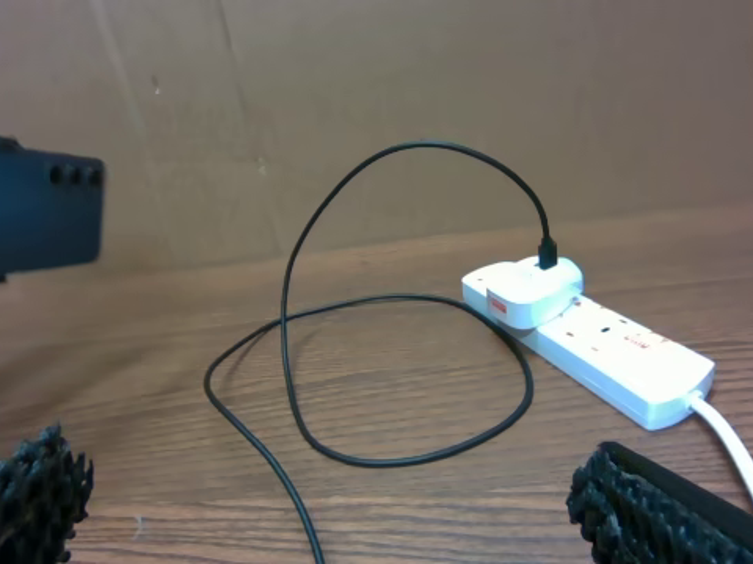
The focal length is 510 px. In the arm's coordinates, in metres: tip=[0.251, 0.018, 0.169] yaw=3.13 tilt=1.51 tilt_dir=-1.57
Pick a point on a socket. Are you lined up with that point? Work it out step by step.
Socket: pixel (598, 337)
Spot straight below the gripper: below the image
Offset right in the image ≈ 0.152 m
Offset up in the image ≈ 0.226 m
Image right, in the arm's axes = (cos(yaw), sin(yaw)) = (cos(3.13), sin(3.13)) = (-1.000, 0.012)
Image up, in the arm's axes = (-sin(yaw), cos(yaw)) = (-0.012, -1.000)
Move = offset right × image right + offset up × image up = 0.152 × (-1.000, 0.012) + 0.226 × (-0.012, -1.000) = (-0.155, -0.224) m
Goal = tip + move = (0.251, 0.018) + (-0.155, -0.224) = (0.096, -0.206) m
Length of the move = √((-0.155)² + (-0.224)²) = 0.272 m
Lined up (within 0.02 m)? 0.272 ≥ 0.02, so no
